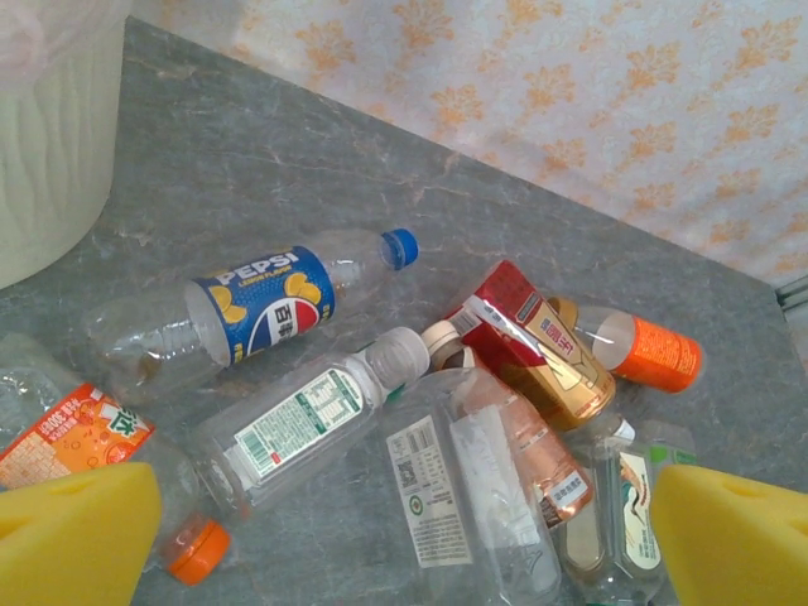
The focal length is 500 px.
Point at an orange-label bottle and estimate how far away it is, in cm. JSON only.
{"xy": [89, 432], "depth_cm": 23.4}
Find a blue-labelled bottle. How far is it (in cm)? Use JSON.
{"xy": [160, 341], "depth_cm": 26.8}
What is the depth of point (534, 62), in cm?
47.1
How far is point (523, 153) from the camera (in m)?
0.562
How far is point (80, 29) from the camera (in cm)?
18.4
